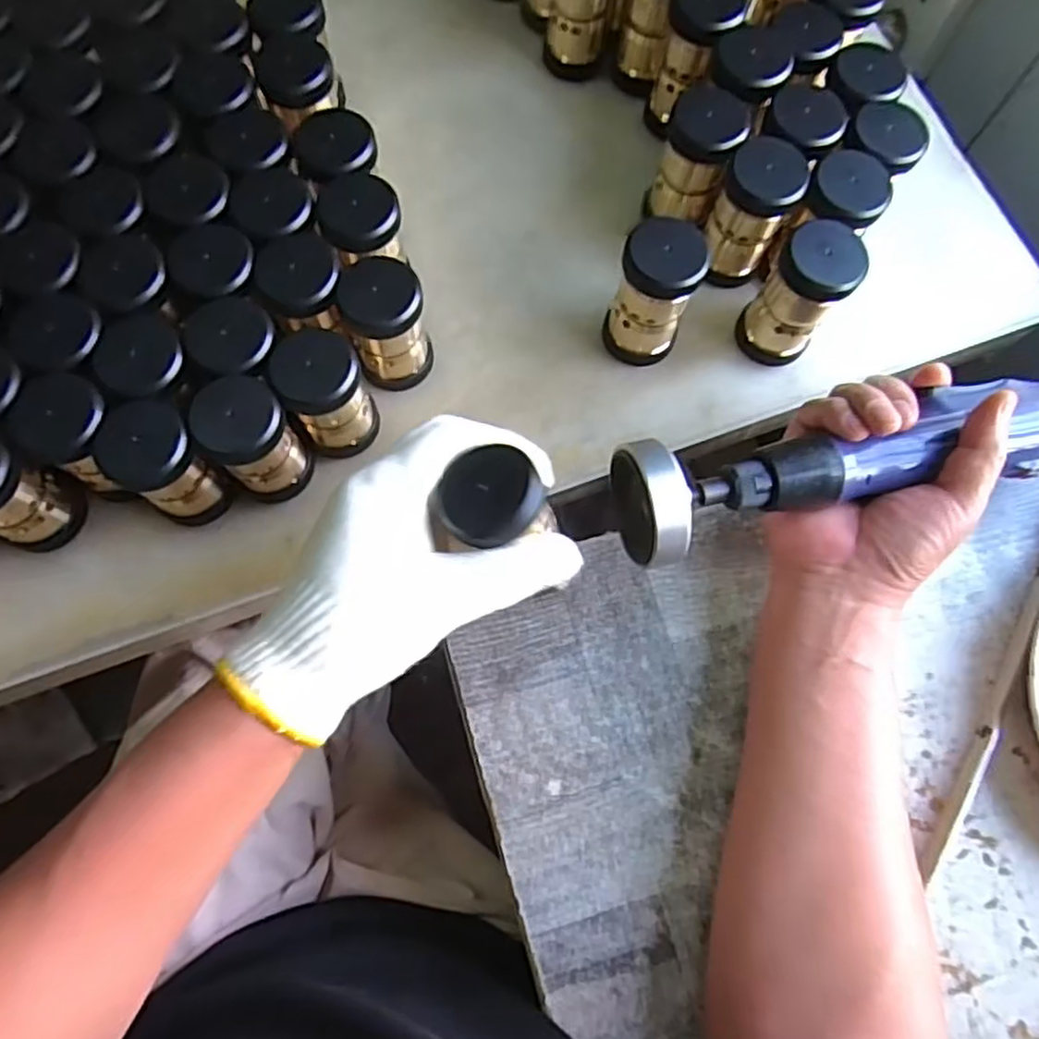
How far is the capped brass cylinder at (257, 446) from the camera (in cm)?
38.5
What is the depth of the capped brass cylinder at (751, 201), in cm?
42.5
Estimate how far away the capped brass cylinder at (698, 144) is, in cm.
44.3
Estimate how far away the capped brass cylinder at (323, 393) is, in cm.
39.4
